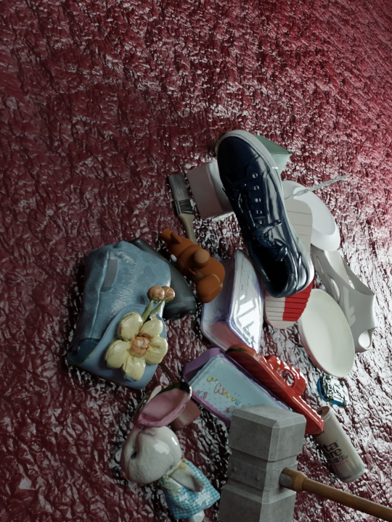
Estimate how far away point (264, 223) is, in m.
1.028
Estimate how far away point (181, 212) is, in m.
1.113
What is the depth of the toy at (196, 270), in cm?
102.5
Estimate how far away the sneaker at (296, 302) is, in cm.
123.6
